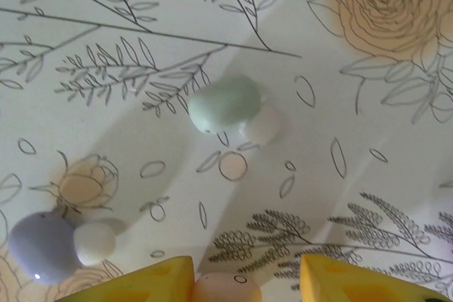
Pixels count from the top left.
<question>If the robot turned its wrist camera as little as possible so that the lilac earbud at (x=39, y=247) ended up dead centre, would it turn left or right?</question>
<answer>Left.</answer>
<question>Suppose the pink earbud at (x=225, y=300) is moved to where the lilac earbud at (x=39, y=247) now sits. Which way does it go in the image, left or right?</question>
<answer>Left.</answer>
